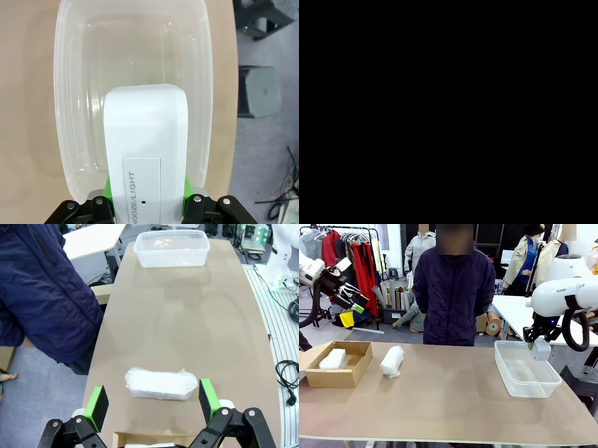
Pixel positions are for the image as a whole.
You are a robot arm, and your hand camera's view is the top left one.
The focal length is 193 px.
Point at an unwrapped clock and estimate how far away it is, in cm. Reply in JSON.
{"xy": [144, 146], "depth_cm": 9.9}
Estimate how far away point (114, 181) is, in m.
0.105
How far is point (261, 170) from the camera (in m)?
1.418
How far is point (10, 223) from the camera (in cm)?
37.1
